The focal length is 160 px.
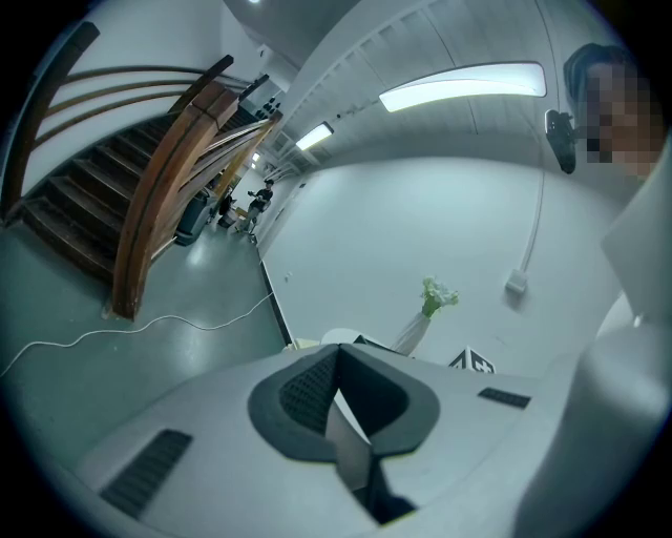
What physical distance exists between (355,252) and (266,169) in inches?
167.99

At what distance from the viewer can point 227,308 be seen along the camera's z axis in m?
1.273

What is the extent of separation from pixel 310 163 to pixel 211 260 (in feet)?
10.209

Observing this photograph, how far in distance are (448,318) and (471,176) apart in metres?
0.988

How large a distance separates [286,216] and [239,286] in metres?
1.692

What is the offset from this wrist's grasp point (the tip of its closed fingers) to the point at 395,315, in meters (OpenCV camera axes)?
(0.323, 0.222, 0.737)

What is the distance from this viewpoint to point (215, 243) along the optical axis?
7.183 feet

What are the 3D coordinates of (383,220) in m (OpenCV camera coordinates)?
(0.373, -0.378, 1.208)

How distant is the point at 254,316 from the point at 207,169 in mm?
1441

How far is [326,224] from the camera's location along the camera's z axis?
177.3 cm

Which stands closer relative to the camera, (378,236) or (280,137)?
(378,236)

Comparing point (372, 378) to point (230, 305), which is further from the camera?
point (230, 305)

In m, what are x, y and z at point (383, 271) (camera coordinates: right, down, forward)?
(0.308, 0.029, 1.020)

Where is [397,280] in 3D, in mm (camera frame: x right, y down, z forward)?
(369, 78, 931)

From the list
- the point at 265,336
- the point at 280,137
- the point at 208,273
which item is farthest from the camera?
the point at 280,137

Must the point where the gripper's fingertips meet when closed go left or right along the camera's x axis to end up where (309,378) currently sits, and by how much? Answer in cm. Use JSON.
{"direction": "left", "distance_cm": 2.3}

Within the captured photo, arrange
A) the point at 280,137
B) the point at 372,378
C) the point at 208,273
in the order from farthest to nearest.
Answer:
the point at 280,137 > the point at 208,273 > the point at 372,378

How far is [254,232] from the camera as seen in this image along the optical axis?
13.076 feet

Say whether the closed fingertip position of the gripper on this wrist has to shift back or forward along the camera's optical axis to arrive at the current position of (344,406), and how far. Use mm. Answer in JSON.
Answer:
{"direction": "forward", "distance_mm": 118}

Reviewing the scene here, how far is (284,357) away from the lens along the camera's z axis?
8.4 cm

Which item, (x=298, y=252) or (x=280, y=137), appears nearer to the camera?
(x=298, y=252)

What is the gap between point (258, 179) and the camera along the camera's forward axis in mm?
3763

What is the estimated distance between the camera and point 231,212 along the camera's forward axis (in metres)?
3.132

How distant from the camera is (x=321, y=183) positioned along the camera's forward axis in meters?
2.461

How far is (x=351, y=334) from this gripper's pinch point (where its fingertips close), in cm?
45.7

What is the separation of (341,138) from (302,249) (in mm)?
1990

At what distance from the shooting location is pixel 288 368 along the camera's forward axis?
7.2cm
